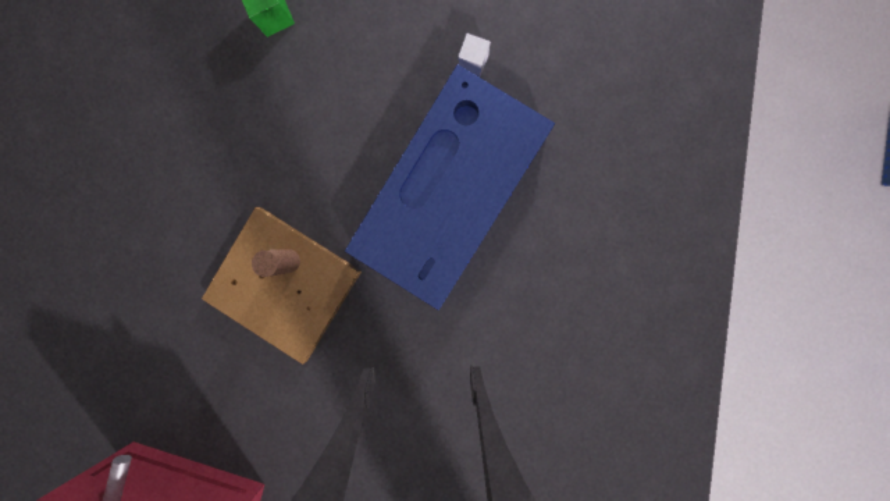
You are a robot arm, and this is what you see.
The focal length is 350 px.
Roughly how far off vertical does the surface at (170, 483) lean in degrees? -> roughly 0°
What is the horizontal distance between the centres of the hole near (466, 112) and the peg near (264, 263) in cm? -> roughly 22.9 cm
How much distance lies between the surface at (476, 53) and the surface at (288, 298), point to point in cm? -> roughly 30.5 cm
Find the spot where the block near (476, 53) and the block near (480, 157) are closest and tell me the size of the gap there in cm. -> roughly 1.1 cm
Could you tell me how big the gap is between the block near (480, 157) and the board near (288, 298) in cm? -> roughly 1.5 cm
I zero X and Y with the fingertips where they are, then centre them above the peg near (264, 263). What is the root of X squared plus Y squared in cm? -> roughly 16.5 cm
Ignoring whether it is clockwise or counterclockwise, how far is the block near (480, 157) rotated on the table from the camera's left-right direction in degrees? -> roughly 58°
